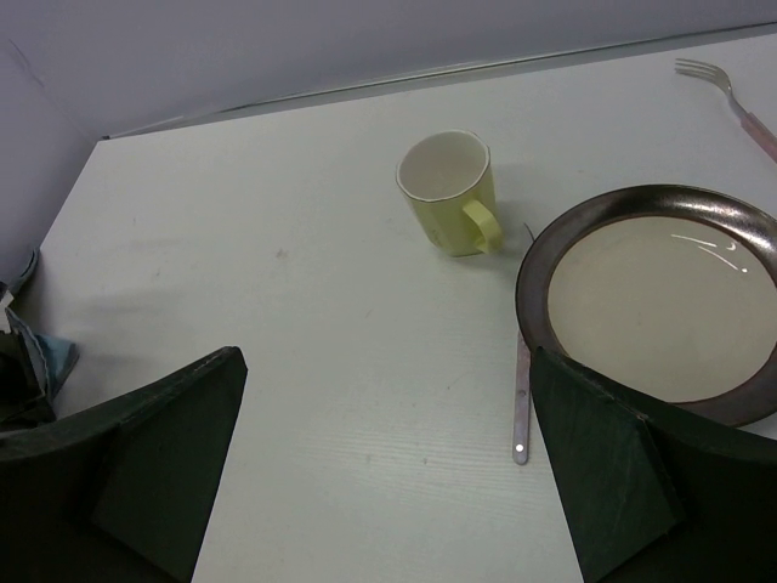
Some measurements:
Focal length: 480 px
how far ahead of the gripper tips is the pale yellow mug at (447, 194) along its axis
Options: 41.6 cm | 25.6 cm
25.6 cm
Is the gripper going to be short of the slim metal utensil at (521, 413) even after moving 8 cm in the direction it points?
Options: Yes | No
Yes
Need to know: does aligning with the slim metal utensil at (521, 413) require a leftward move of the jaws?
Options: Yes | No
No
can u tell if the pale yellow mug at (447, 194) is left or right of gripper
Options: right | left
right
